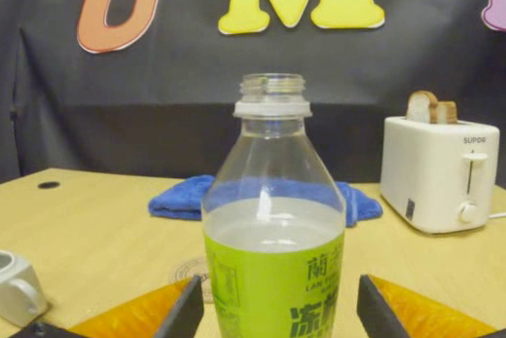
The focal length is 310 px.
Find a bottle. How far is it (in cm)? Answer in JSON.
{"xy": [271, 207], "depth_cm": 11.4}
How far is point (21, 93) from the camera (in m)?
0.84
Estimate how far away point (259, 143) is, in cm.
12.4
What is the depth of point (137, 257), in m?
0.33
